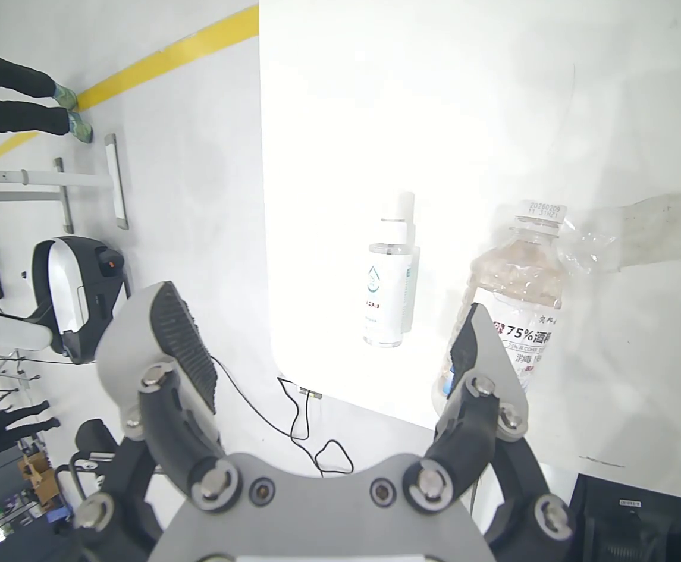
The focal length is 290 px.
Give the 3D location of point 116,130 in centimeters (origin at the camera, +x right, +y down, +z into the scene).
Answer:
(-115.1, -77.9, 137.6)

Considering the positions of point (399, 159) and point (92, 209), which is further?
point (92, 209)

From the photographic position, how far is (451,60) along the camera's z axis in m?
0.230

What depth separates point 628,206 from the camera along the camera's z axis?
0.659 feet

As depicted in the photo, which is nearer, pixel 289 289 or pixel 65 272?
pixel 289 289

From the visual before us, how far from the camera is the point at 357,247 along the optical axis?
0.972ft

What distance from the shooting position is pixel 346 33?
25.8 centimetres

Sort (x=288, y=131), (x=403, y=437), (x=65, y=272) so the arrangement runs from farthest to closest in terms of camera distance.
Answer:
(x=65, y=272)
(x=403, y=437)
(x=288, y=131)

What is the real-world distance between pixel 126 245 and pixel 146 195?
35.1 cm

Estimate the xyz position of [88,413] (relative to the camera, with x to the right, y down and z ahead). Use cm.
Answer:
(-224.2, 117.9, 227.1)

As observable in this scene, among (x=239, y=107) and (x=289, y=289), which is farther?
(x=239, y=107)

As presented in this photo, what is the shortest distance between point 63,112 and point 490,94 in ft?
7.091

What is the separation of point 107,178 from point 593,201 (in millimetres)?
1921

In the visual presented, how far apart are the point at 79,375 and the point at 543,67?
3.234m

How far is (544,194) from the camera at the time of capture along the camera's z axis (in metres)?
0.222

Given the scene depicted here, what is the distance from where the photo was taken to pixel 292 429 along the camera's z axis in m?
1.239

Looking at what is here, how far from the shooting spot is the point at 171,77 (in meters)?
1.168

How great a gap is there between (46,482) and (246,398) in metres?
4.773

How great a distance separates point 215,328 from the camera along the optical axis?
1.322 meters

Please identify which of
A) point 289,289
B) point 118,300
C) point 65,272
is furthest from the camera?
point 118,300

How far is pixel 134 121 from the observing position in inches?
51.64

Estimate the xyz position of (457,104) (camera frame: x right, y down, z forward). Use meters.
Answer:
(0.095, -0.144, 0.235)
